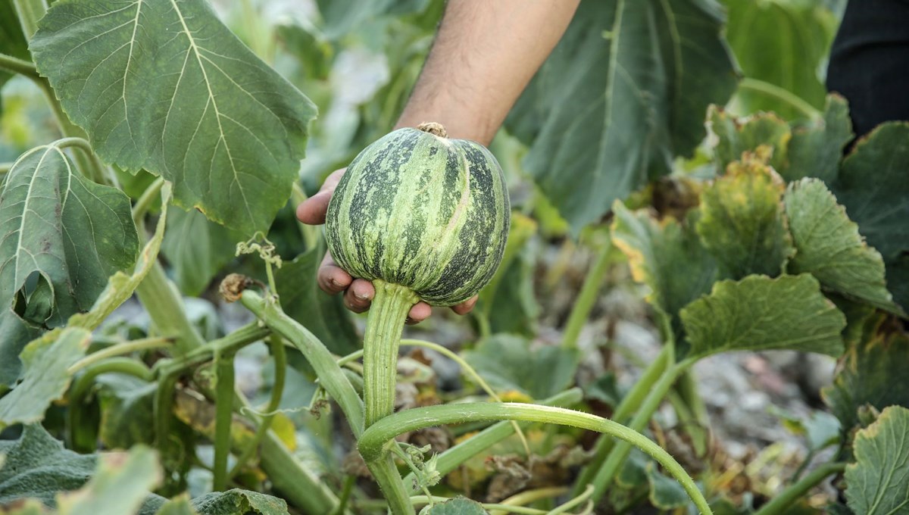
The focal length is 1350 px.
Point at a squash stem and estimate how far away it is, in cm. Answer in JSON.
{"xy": [382, 348], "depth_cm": 99.6}
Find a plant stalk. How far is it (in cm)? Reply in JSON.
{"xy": [491, 437], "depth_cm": 112.4}
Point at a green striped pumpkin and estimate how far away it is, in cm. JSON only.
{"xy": [422, 214], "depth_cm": 102.2}
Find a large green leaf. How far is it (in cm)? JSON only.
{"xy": [764, 317], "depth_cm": 123.0}
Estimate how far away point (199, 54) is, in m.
1.13
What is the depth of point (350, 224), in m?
1.04
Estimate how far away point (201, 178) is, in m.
1.13
